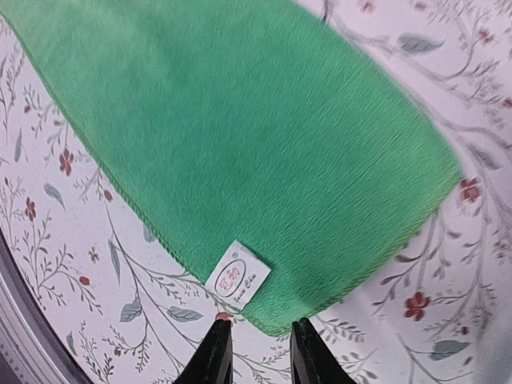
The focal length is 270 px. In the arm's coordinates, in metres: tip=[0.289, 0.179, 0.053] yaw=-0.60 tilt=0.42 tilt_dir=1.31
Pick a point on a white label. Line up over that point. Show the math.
White label: pixel (238, 275)
Going straight down, the gripper lands at: (272, 285)
Gap right in the image ≈ -0.017 m
Gap up in the image ≈ 0.007 m
Image right, in the arm's axes = (cos(yaw), sin(yaw)) = (cos(-0.60), sin(-0.60)) = (0.825, -0.565)
Image up, in the arm's axes = (-sin(yaw), cos(yaw)) = (0.565, 0.825)
Move = gap right · image right + gap up · image up = -0.017 · (0.825, -0.565) + 0.007 · (0.565, 0.825) = (-0.010, 0.015) m
Goal = tip + move = (0.289, 0.179) + (-0.010, 0.015) = (0.279, 0.194) m
Length of the move = √((-0.010)² + 0.015²) = 0.018 m
Lined up before moving (within 0.02 m)? 0.018 < 0.02, so yes
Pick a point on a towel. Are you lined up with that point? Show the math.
Towel: pixel (234, 119)
Going straight down, the gripper lands at: (272, 285)
Gap right in the image ≈ -0.017 m
Gap up in the image ≈ 0.087 m
Image right, in the arm's axes = (cos(yaw), sin(yaw)) = (cos(-0.60), sin(-0.60)) = (0.825, -0.565)
Image up, in the arm's axes = (-sin(yaw), cos(yaw)) = (0.565, 0.825)
Move = gap right · image right + gap up · image up = -0.017 · (0.825, -0.565) + 0.087 · (0.565, 0.825) = (0.035, 0.081) m
Goal = tip + move = (0.289, 0.179) + (0.035, 0.081) = (0.324, 0.260) m
Length of the move = √(0.035² + 0.081²) = 0.088 m
Lined up (within 0.02 m)? 0.088 ≥ 0.02, so no
